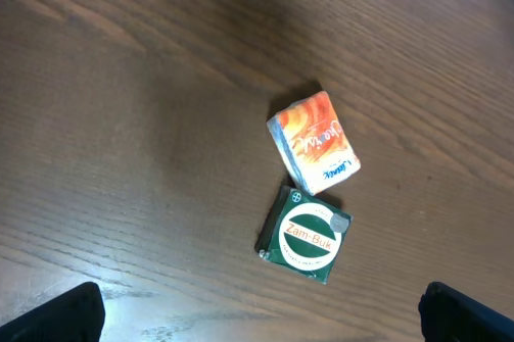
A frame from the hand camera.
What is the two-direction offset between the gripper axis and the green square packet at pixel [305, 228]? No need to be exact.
Right by 0.04m, down by 0.08m
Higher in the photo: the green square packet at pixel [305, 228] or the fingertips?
The green square packet at pixel [305, 228]
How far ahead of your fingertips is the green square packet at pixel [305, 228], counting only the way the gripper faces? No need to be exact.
0.16m
